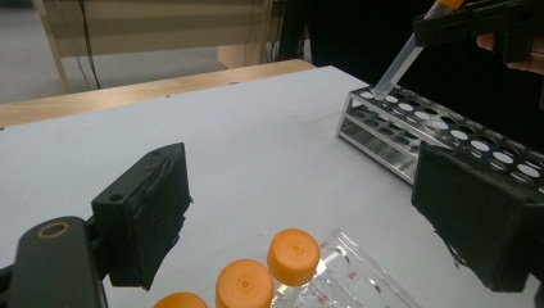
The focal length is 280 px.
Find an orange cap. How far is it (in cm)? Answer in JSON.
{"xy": [293, 252], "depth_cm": 11.2}
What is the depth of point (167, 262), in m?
0.227
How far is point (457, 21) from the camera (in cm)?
23.2
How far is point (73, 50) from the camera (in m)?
1.292
